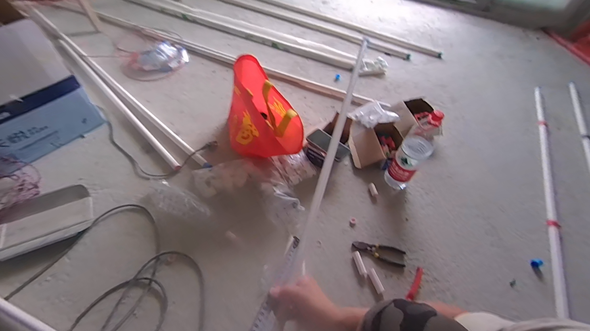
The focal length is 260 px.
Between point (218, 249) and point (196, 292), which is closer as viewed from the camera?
point (196, 292)

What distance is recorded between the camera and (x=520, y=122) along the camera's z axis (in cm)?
123.6

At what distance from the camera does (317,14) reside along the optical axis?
6.104 ft

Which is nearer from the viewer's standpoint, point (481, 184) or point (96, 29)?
point (481, 184)

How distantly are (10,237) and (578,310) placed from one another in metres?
1.624

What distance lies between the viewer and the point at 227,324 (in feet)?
2.124

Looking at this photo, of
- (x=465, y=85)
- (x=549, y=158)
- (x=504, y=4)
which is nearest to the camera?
(x=549, y=158)

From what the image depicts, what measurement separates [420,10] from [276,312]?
245.7cm

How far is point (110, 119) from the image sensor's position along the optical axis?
3.525 feet

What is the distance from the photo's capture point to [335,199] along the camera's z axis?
889mm

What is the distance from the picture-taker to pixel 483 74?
1464mm

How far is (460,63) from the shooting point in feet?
5.009

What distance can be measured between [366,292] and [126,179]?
87.5cm

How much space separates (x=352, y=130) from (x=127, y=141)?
909 mm

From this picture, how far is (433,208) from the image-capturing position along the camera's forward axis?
902 millimetres

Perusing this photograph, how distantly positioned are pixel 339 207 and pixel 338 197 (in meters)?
0.039

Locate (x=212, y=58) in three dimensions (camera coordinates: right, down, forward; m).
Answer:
(-0.450, -0.584, 1.398)

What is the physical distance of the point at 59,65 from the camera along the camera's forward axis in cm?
83.5

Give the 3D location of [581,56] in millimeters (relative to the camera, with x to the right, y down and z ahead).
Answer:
(1952, -744, 1744)

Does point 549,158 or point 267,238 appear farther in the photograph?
point 549,158

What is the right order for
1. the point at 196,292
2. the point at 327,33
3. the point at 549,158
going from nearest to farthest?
1. the point at 196,292
2. the point at 549,158
3. the point at 327,33

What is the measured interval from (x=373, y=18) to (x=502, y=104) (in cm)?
109.2

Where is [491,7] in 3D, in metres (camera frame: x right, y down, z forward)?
(1.490, -1.204, 1.945)
